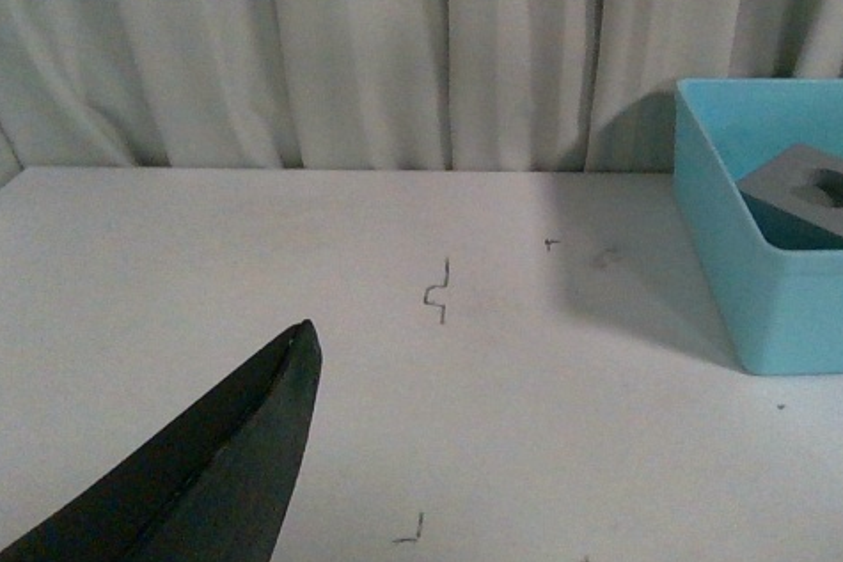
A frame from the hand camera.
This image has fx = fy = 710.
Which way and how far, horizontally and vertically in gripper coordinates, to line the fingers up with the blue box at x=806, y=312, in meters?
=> 0.151 to the right and 0.198 down
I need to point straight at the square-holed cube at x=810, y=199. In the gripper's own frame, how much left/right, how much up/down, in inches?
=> 6.9 to the right and 6.8 down
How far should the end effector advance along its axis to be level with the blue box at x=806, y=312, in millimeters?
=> 236
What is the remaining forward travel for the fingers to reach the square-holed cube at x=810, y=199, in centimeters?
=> 31.8
